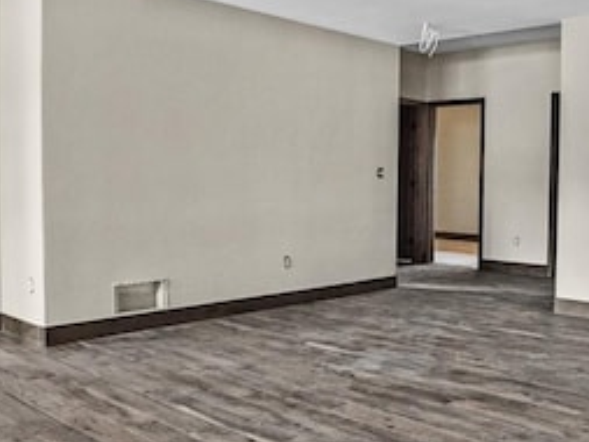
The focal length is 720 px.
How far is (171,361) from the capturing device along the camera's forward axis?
14.5 ft

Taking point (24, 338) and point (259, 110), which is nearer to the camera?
point (24, 338)

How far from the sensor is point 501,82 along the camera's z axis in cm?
820

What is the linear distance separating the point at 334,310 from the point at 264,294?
1.98ft

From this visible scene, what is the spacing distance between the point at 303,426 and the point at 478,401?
0.91 m

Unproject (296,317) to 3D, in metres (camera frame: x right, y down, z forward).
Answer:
(0.04, 0.77, 5.77)

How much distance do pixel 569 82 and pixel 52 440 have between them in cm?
464

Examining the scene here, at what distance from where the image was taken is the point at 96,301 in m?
5.13

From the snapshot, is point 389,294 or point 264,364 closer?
point 264,364

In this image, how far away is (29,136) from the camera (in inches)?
195

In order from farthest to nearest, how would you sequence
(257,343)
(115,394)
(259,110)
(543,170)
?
(543,170) → (259,110) → (257,343) → (115,394)

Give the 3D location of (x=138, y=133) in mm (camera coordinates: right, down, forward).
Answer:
(-1082, -625, 5289)

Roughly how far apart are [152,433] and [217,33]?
345cm

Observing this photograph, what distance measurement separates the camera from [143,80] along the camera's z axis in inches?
208

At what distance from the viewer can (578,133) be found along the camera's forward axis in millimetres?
5643

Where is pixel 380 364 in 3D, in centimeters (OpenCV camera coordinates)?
(53, 86, 428)

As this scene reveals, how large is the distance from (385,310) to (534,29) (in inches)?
114

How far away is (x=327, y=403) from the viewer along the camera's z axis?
355 cm

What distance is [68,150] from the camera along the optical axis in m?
4.94

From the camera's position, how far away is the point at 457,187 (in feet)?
36.9

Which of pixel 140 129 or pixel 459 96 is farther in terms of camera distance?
pixel 459 96

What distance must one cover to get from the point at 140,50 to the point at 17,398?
2.59m

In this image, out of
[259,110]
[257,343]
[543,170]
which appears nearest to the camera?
[257,343]
